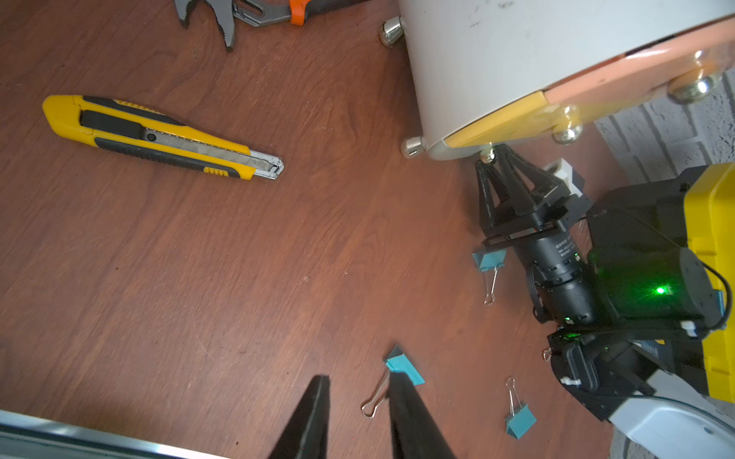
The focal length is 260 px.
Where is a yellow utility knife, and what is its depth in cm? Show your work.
Location: (113, 125)
Edge pixels: (156, 161), (167, 116)
Apparent span = sqrt((167 - 156)^2 + (161 - 116)^2) = 46 px
Physical span ≈ 3.4 cm
Distance = focal length * physical span / apparent span = 260 * 3.4 / 46 = 19.2 cm
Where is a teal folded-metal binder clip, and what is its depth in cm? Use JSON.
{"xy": [488, 260], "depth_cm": 37.7}
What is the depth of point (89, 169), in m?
0.20
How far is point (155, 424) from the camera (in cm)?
21.4
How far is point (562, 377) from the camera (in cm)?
29.4
